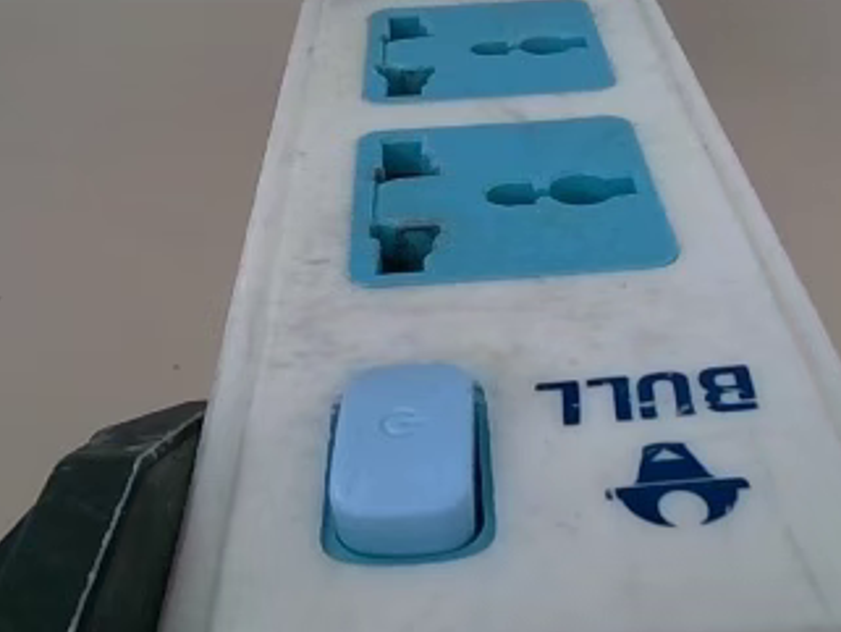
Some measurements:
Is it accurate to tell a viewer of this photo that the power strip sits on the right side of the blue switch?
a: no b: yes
b
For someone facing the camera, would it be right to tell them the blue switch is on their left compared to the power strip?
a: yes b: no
b
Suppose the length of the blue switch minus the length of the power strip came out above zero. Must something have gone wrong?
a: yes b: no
a
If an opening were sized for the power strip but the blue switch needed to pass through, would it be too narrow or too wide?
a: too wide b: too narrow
a
